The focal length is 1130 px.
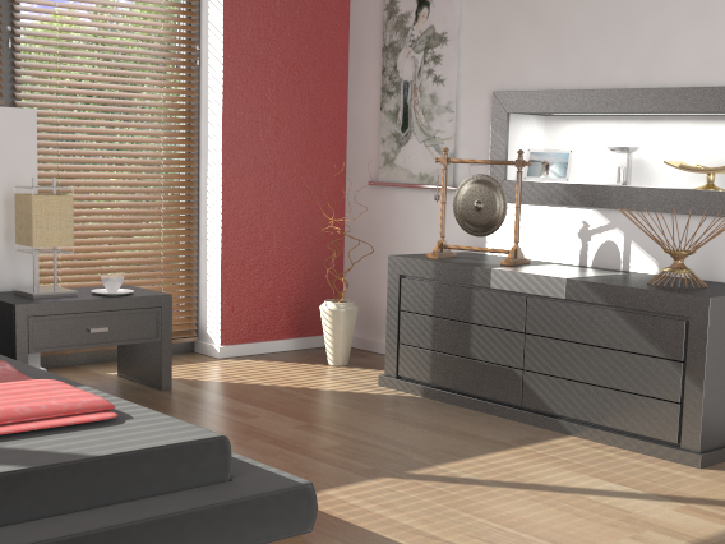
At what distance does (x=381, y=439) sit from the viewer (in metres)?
4.22

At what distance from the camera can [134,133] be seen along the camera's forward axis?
5608mm

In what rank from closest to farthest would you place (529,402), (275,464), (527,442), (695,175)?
(275,464), (527,442), (529,402), (695,175)

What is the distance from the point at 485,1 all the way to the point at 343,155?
4.12 feet

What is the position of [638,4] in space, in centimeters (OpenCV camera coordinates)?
(116, -112, 472)

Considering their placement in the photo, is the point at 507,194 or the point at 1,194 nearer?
the point at 1,194

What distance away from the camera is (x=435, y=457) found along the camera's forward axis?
398 centimetres

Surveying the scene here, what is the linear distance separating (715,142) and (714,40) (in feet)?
1.58

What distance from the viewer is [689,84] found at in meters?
4.54

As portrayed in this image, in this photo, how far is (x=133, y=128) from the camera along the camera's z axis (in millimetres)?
5672

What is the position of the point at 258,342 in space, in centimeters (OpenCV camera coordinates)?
(-54, 37, 596)

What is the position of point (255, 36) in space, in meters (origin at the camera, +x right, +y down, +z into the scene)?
(-0.53, -1.18, 5.79)

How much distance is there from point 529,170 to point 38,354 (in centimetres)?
238

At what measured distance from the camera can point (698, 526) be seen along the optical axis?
327 centimetres

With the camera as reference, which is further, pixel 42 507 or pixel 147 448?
pixel 147 448

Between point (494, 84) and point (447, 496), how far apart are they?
2.46 m

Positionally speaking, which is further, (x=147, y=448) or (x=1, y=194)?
(x=1, y=194)

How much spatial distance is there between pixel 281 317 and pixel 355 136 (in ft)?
3.48

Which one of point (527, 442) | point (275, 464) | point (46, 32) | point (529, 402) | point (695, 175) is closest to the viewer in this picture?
point (275, 464)

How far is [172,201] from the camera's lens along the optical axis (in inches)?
230

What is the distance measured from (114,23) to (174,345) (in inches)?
63.6

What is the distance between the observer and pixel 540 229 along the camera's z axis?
5.19 metres

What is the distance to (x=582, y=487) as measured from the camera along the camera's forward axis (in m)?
3.65
